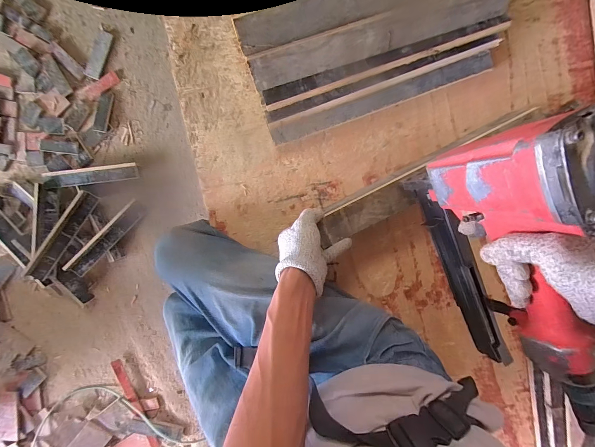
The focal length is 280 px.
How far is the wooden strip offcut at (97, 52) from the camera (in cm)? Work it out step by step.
Opposite edges: (107, 31), (91, 78)
True span ≈ 19.2 cm
Apparent span = √((107 − 91)² + (78 − 31)²) = 50 px
Depth = focal length × true span / apparent span = 280 × 19.2 / 50 = 107.5 cm
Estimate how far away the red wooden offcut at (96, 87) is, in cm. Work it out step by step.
Opposite edges: (78, 98), (116, 73)
True span ≈ 18.3 cm
Apparent span = √((116 − 78)² + (98 − 73)²) = 45 px
Depth = focal length × true span / apparent span = 280 × 18.3 / 45 = 113.9 cm
